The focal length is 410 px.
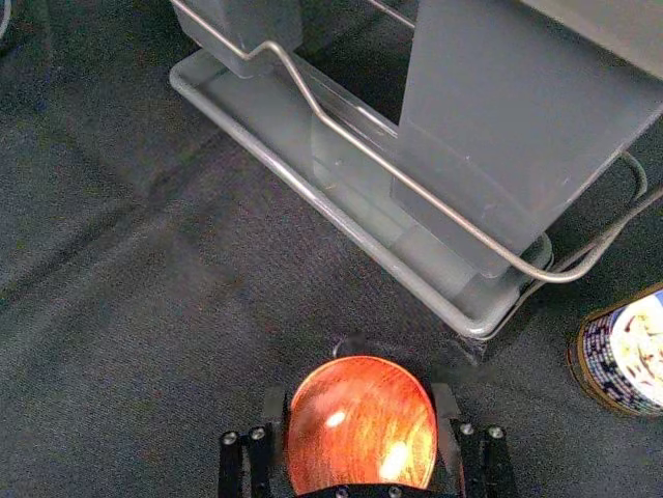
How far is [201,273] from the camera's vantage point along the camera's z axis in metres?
0.213

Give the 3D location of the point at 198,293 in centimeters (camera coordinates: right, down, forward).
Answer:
(-6.8, 2.2, 21.0)

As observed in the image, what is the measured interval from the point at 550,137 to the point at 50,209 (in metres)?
0.253

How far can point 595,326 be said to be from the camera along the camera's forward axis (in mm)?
169

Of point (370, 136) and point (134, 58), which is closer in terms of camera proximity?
point (370, 136)

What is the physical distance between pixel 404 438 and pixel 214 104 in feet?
0.662

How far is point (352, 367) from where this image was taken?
17.6cm

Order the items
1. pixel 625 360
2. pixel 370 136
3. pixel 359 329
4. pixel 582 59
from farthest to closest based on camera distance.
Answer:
1. pixel 370 136
2. pixel 359 329
3. pixel 625 360
4. pixel 582 59

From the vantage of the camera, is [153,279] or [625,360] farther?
[153,279]

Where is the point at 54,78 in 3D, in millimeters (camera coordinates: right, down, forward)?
(-183, -114, 268)

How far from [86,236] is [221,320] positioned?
0.094 m

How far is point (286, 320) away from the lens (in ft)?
0.665

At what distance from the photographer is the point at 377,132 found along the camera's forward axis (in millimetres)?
229

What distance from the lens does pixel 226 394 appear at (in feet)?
0.627

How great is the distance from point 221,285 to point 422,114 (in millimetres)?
133

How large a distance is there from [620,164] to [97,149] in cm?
30.8

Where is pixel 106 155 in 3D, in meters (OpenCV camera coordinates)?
(-0.135, -0.057, 0.244)

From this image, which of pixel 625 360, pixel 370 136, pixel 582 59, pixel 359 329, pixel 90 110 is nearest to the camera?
pixel 582 59

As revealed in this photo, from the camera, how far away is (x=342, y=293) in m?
0.206

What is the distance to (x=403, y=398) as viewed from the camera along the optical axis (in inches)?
6.71

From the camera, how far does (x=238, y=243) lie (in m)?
0.219

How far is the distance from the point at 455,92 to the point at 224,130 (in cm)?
15.6

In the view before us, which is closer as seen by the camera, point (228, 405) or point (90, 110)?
point (228, 405)
